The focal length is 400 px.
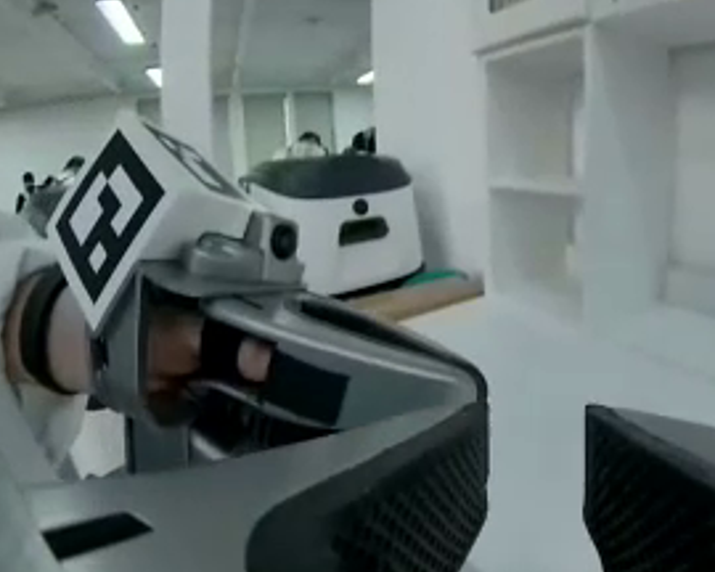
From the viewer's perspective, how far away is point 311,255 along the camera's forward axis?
1225mm

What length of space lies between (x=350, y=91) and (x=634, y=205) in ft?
19.154

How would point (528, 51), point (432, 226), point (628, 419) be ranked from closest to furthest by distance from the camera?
point (628, 419) → point (528, 51) → point (432, 226)

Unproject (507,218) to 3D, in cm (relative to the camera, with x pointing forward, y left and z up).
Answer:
(77.0, -29.6, 13.5)

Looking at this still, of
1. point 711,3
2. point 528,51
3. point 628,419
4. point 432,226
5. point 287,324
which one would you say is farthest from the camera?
point 432,226

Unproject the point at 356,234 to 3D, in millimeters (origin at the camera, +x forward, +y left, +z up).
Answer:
(1255, 7, 154)

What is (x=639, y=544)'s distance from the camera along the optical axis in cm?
7.4

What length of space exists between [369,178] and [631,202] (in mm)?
854

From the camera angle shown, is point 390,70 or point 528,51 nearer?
point 528,51

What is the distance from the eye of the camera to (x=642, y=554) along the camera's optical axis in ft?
0.238

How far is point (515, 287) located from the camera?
821 mm

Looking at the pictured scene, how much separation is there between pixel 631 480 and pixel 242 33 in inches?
181.07

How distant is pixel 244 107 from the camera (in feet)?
17.737

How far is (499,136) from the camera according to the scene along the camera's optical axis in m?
0.721

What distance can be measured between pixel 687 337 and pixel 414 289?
80.1 centimetres

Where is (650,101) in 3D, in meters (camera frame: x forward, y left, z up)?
(0.480, -0.455, 0.301)

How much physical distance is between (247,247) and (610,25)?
0.568m

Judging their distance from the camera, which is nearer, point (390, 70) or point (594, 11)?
point (594, 11)

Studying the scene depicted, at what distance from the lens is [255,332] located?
0.482 ft

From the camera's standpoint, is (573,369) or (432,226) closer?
(573,369)

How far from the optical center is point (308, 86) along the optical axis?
5420 millimetres

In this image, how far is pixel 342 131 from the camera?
5.834 metres

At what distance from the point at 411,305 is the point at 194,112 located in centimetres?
126.8
